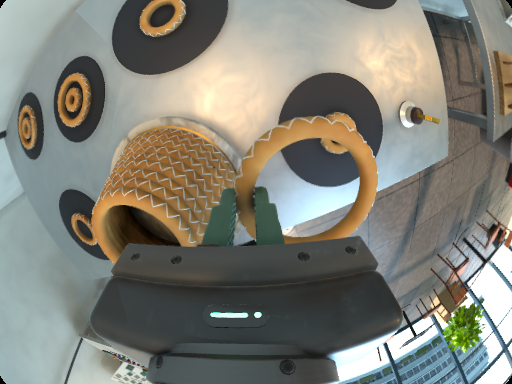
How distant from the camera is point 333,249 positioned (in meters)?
0.071

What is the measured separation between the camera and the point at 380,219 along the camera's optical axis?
4.534ft

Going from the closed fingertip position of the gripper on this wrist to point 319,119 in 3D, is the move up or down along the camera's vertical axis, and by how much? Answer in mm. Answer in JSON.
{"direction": "up", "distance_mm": 58}

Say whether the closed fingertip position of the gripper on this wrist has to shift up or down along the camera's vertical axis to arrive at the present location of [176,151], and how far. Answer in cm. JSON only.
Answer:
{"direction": "up", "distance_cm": 5.4}

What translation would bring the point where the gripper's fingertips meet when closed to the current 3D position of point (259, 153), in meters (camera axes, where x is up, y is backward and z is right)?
(0.032, 0.029, 0.012)

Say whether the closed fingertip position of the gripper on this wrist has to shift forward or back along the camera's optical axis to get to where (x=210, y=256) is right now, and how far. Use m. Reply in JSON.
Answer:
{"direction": "back", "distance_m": 0.093}

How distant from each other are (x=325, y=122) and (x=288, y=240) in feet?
0.373

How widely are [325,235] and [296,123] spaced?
4.56 inches

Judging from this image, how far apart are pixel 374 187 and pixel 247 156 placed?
11.8 centimetres

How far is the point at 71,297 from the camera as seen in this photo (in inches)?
39.83

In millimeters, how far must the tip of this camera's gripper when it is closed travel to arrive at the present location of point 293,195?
205

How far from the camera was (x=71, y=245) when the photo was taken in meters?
0.408

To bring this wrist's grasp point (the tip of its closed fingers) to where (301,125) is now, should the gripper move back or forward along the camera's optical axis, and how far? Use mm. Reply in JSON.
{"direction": "back", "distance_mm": 37}

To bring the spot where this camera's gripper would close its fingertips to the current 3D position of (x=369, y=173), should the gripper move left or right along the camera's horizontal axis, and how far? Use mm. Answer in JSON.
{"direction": "right", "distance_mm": 108}

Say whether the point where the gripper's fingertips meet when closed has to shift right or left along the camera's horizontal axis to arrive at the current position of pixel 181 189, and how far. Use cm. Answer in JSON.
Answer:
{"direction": "left", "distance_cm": 6.9}

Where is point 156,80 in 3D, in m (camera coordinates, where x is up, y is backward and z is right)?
(0.185, -0.247, -0.165)

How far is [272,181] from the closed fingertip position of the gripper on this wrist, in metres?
0.180

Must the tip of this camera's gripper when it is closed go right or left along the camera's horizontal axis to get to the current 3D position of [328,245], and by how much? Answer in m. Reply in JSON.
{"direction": "right", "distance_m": 0.040}

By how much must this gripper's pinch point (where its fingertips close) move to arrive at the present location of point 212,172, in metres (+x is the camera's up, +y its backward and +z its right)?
(0.029, -0.071, -0.046)

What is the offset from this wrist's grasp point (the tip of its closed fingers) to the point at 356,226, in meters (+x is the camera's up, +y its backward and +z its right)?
(-0.030, -0.007, 0.110)
